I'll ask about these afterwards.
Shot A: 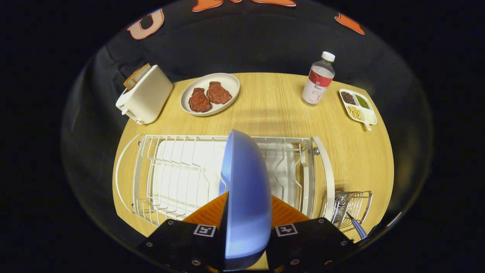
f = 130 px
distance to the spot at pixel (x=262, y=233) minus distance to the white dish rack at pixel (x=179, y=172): -20.9 centimeters
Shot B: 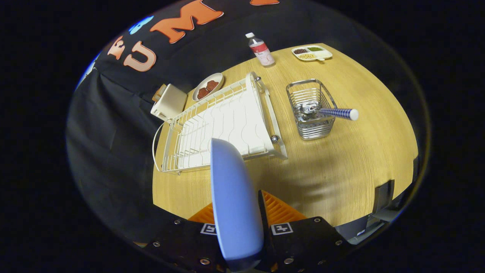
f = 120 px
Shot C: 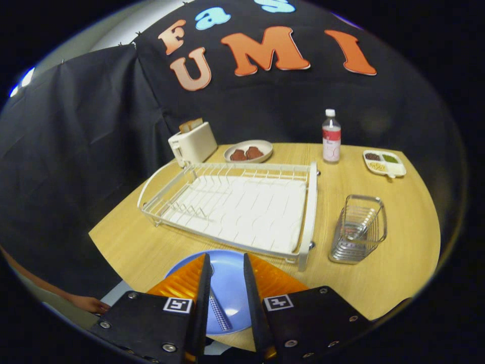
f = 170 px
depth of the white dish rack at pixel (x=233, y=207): 38.9 centimeters
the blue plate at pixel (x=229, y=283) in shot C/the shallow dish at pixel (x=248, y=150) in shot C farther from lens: the shallow dish
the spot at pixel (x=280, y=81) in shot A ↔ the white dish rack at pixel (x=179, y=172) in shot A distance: 42.9 centimeters
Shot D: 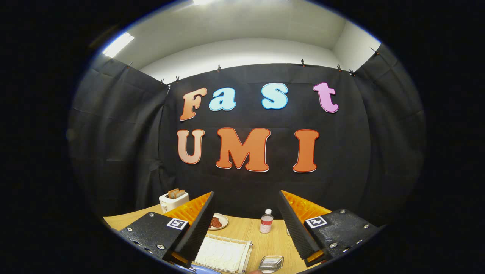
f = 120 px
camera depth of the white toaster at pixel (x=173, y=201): 51.4 centimeters
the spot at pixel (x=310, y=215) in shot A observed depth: 14.3 centimeters
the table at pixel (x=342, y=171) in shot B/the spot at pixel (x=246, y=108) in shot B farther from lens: the spot at pixel (x=246, y=108) in shot B
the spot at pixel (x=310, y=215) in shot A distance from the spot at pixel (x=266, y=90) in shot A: 37.7 centimeters
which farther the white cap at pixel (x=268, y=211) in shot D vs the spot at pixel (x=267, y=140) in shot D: the spot at pixel (x=267, y=140) in shot D
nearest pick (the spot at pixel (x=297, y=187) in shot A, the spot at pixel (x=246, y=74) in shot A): the spot at pixel (x=297, y=187) in shot A
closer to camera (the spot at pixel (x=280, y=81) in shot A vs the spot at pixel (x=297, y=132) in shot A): the spot at pixel (x=297, y=132) in shot A
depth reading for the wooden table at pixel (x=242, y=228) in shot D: 51.3 centimeters
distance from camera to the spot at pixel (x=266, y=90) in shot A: 35.8 centimeters
